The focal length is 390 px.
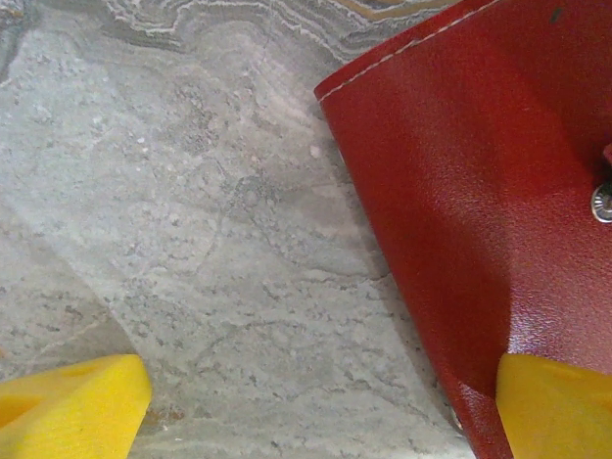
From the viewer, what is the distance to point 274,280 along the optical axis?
3.75 inches

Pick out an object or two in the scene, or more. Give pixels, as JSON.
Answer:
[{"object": "silver snap stud", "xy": [606, 203]}]

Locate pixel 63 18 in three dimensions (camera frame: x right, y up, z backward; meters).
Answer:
(-0.055, 0.048, -0.087)

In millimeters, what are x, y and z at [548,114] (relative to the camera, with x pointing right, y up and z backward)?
(50, 24, -78)

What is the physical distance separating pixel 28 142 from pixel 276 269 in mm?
64

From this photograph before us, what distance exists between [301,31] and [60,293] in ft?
0.28

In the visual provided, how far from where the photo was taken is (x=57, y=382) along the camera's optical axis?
0.07m

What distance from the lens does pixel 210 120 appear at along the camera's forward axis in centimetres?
9.2

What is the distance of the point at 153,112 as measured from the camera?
90 millimetres

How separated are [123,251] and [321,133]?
55mm

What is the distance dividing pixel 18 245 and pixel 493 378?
115 mm

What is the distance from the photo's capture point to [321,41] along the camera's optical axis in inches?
3.66

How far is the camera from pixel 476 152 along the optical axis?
8.0cm

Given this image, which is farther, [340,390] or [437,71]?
[340,390]

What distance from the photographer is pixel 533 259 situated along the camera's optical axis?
0.268 ft

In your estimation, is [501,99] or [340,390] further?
[340,390]

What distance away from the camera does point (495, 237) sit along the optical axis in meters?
0.08
